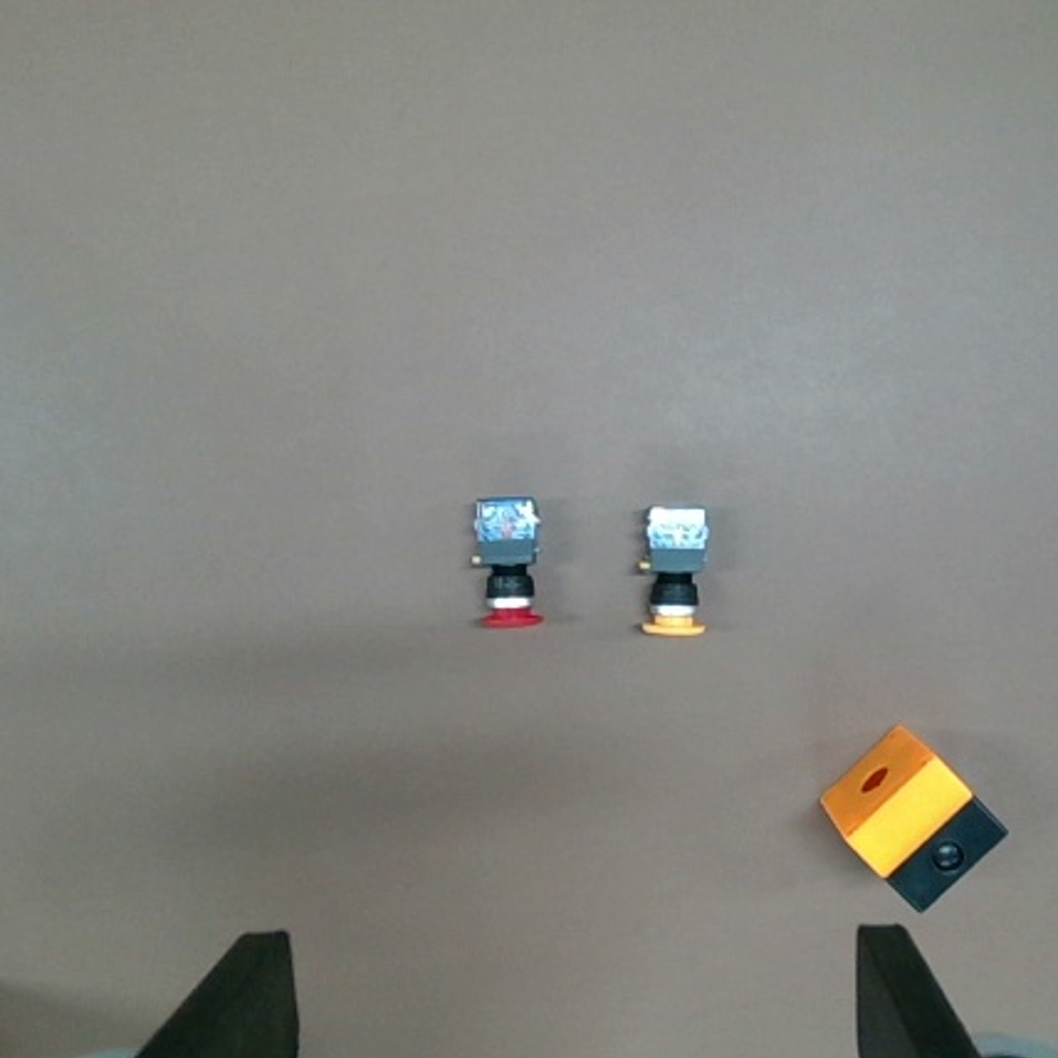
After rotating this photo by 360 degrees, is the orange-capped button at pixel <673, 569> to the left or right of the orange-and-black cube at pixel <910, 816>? left
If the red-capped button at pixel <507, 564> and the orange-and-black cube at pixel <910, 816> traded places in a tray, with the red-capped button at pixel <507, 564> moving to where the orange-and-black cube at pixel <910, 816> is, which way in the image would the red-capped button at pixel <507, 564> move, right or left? right
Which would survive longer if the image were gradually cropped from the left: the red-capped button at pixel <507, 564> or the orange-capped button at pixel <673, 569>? the orange-capped button
